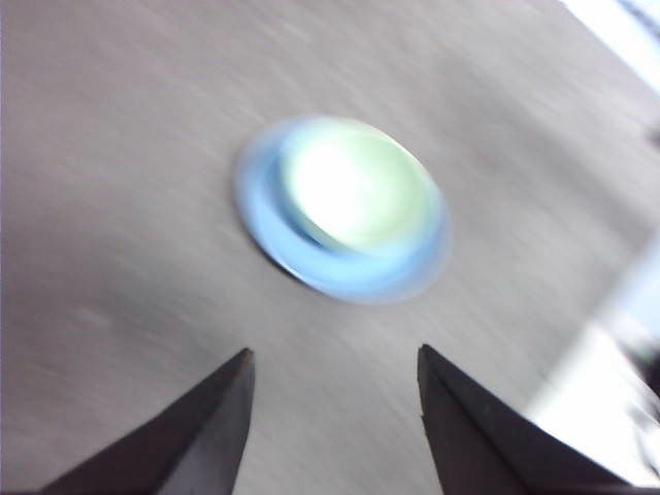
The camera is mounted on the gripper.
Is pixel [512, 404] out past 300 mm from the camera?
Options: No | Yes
Yes
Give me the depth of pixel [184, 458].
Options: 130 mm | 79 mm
79 mm
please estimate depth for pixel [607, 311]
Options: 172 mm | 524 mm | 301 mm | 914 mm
524 mm
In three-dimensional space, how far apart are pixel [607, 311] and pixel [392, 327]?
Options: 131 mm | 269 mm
269 mm
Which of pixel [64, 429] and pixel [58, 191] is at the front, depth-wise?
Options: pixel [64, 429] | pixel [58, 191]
pixel [64, 429]
